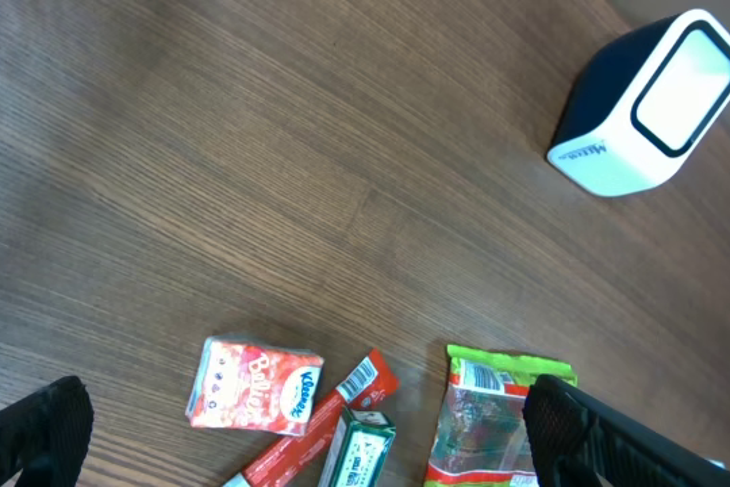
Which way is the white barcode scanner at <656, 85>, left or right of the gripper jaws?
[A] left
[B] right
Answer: B
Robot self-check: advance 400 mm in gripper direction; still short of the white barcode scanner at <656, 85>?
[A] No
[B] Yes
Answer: A
